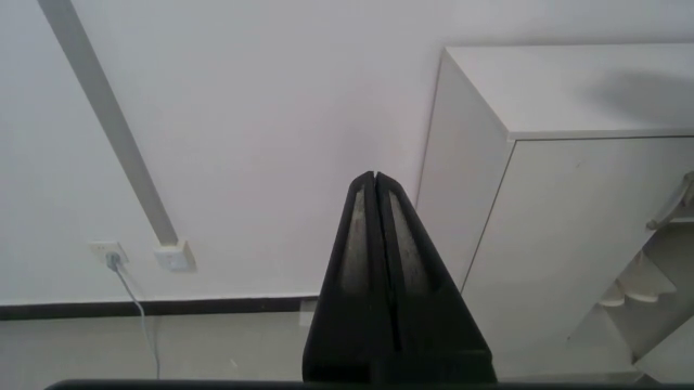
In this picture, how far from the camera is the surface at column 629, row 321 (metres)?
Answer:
It's 0.764 metres away.
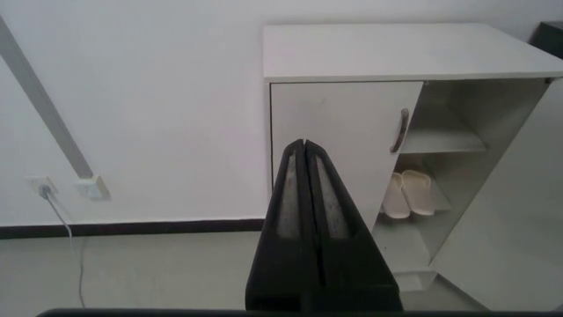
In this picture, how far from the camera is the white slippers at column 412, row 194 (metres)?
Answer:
It's 0.750 metres away.
